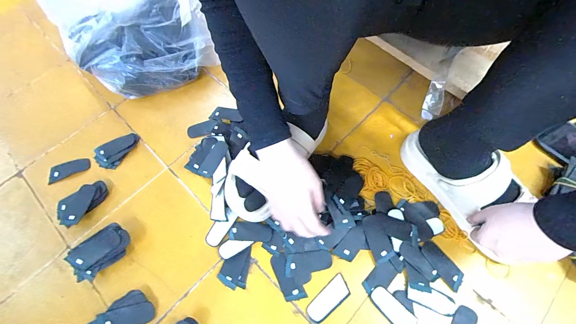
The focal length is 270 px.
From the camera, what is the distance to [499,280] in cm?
41.1

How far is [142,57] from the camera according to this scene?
0.533 meters

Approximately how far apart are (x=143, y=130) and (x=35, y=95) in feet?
0.845

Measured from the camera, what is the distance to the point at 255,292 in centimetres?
41.2

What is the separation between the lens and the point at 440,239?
43.2cm

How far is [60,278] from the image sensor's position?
422 millimetres

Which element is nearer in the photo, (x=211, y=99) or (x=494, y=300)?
(x=494, y=300)

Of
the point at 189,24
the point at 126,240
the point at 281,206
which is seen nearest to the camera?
the point at 281,206

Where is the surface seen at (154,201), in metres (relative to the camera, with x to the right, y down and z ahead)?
(-0.237, 0.071, 0.477)

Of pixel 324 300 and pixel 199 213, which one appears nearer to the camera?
pixel 324 300

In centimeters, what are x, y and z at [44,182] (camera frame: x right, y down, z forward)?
(-43.9, 3.7, 48.5)

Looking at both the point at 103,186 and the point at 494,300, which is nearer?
the point at 494,300

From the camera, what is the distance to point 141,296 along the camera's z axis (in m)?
0.405

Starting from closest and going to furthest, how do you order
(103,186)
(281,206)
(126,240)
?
1. (281,206)
2. (126,240)
3. (103,186)

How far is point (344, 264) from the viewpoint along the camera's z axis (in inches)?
16.62

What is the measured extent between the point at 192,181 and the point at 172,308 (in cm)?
20.6

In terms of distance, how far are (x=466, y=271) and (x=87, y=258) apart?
579 millimetres

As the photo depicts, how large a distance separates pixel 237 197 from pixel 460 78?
41.5 centimetres

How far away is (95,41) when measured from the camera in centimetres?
51.3

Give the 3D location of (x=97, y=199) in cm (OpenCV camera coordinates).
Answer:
(-33.0, 6.5, 46.6)

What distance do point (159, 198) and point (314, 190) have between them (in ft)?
0.958

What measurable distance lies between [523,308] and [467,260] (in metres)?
0.090

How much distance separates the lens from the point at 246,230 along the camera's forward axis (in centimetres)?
44.4
